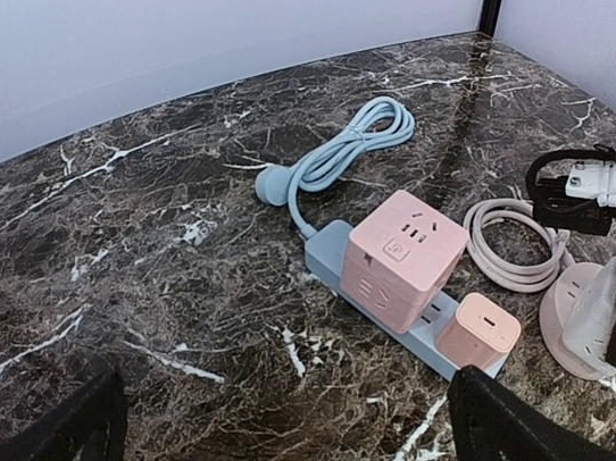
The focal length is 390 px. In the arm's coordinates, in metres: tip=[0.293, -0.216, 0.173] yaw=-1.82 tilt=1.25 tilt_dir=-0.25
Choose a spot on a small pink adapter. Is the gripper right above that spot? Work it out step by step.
Small pink adapter: pixel (477, 330)
Spot straight below the gripper: below the image
Error right in the image ≈ 0.108 m
Error up in the image ≈ 0.058 m
Image right, in the arm's axes = (cos(yaw), sin(yaw)) = (cos(-1.82), sin(-1.82)) = (-0.247, -0.969)
Image up, in the arm's axes = (-sin(yaw), cos(yaw)) = (0.969, -0.247)
Move = error right × image right + error up × image up = 0.108 × (-0.247, -0.969) + 0.058 × (0.969, -0.247) = (0.030, -0.119) m
New position = tip + move = (0.293, -0.216) + (0.030, -0.119) = (0.323, -0.335) m
Length of the move = √(0.030² + (-0.119)²) = 0.123 m
Lined up (within 0.02 m)? 0.123 ≥ 0.02, so no
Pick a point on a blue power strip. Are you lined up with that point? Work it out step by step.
Blue power strip: pixel (324, 252)
Spot straight below the gripper: below the image
Error right in the image ≈ 0.027 m
Error up in the image ≈ 0.152 m
Image right, in the arm's axes = (cos(yaw), sin(yaw)) = (cos(-1.82), sin(-1.82)) = (-0.247, -0.969)
Image up, in the arm's axes = (-sin(yaw), cos(yaw)) = (0.969, -0.247)
Move = error right × image right + error up × image up = 0.027 × (-0.247, -0.969) + 0.152 × (0.969, -0.247) = (0.141, -0.064) m
New position = tip + move = (0.293, -0.216) + (0.141, -0.064) = (0.434, -0.280) m
Length of the move = √(0.141² + (-0.064)²) = 0.155 m
Lined up (within 0.02 m)? 0.155 ≥ 0.02, so no
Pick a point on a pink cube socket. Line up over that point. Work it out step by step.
Pink cube socket: pixel (401, 258)
Spot straight below the gripper: below the image
Error right in the image ≈ 0.065 m
Error up in the image ≈ 0.101 m
Image right, in the arm's axes = (cos(yaw), sin(yaw)) = (cos(-1.82), sin(-1.82)) = (-0.247, -0.969)
Image up, in the arm's axes = (-sin(yaw), cos(yaw)) = (0.969, -0.247)
Move = error right × image right + error up × image up = 0.065 × (-0.247, -0.969) + 0.101 × (0.969, -0.247) = (0.082, -0.088) m
New position = tip + move = (0.293, -0.216) + (0.082, -0.088) = (0.375, -0.304) m
Length of the move = √(0.082² + (-0.088)²) = 0.120 m
Lined up before the move (within 0.02 m)? 0.120 ≥ 0.02, so no
